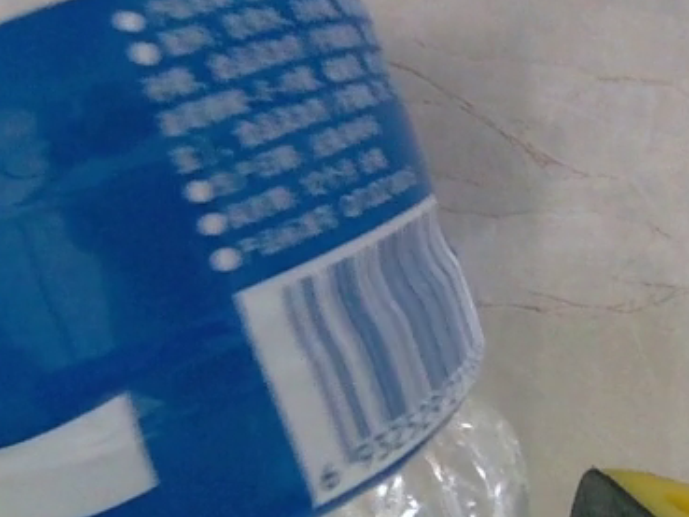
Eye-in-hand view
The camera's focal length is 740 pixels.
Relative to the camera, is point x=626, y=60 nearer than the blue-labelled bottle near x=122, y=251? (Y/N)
N
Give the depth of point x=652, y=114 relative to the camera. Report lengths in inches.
Around 4.2 in
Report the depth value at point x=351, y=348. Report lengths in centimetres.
Around 6.9 cm
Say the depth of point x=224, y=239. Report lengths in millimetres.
Around 63 mm
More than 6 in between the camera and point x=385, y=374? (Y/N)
N
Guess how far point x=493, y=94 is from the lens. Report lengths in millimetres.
Around 109 mm
